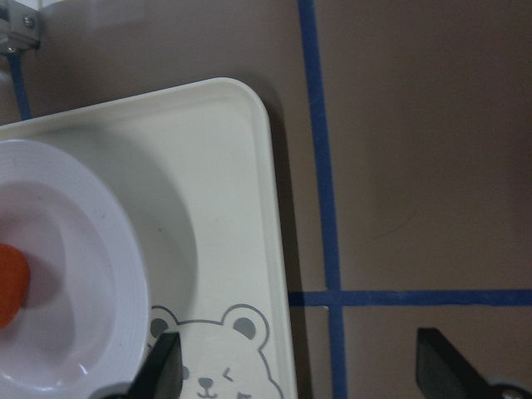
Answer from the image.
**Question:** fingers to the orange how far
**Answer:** 26.2 cm

